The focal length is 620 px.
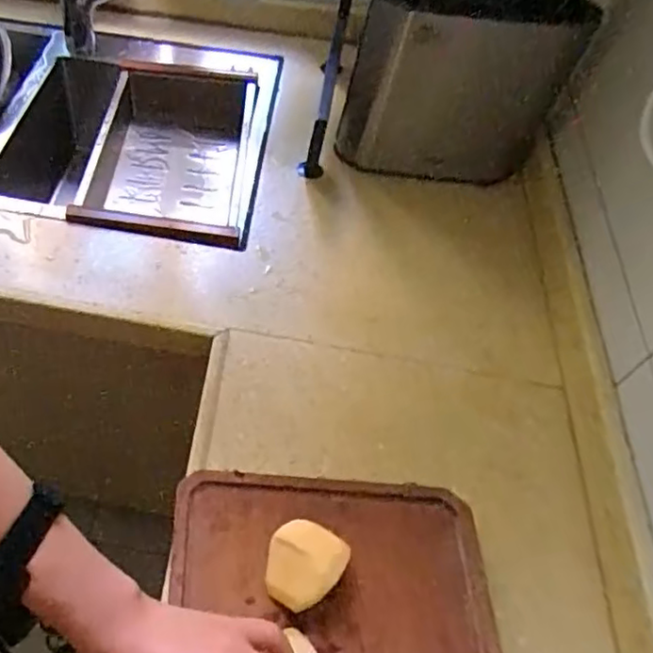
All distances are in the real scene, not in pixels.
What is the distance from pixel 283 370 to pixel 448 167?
0.35 metres

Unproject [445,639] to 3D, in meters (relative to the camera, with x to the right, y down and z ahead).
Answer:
(0.078, 0.223, 0.489)

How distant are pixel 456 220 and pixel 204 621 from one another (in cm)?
53.1

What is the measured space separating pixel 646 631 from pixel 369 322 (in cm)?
32.3

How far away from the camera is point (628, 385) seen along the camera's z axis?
60.3 cm

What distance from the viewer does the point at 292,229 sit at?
732 mm

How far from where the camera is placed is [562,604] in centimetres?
55.5

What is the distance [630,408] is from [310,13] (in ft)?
2.23

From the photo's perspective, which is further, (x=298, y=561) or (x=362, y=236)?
(x=362, y=236)

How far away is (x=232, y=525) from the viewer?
497 millimetres

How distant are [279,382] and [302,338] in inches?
2.21

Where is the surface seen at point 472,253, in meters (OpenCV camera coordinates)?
(0.155, -0.085, 0.749)

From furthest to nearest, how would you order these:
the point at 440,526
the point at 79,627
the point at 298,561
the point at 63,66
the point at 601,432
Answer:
1. the point at 63,66
2. the point at 601,432
3. the point at 440,526
4. the point at 298,561
5. the point at 79,627

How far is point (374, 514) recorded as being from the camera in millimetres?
532

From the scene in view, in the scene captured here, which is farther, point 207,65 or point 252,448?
point 207,65

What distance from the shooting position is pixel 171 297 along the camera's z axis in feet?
2.10

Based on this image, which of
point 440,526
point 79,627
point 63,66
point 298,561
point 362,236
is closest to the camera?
point 79,627

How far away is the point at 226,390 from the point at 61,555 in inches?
9.69

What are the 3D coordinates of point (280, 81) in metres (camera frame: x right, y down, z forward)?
(-0.070, -0.348, 0.871)

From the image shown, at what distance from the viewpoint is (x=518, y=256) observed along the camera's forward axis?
2.471ft

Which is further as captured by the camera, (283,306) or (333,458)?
(283,306)

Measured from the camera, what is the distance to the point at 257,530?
1.639ft

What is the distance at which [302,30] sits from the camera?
0.95 m
